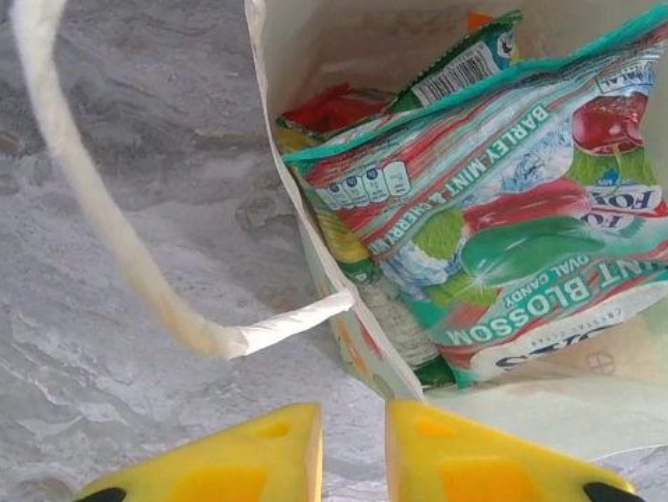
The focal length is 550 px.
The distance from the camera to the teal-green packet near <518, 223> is 19.6 centimeters.
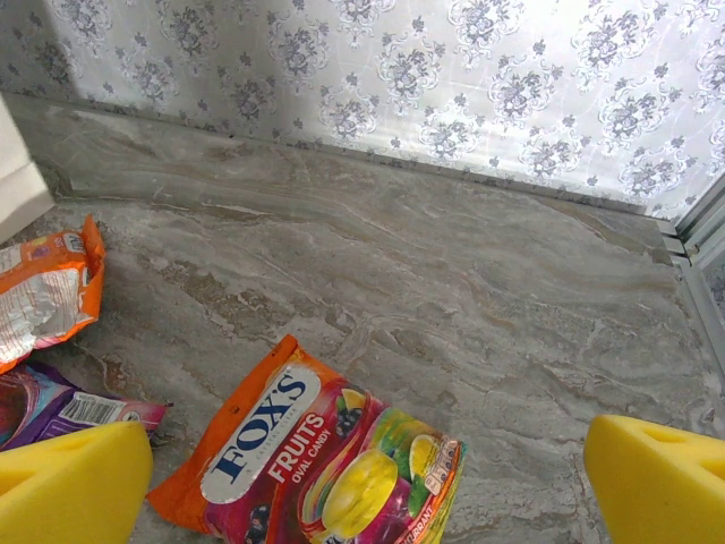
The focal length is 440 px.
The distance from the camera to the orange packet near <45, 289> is 30.4 centimeters.
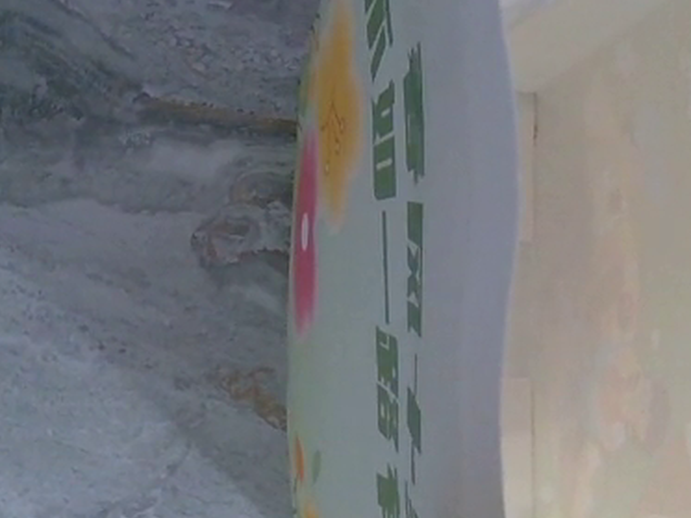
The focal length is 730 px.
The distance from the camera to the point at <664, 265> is 24.0 centimeters.
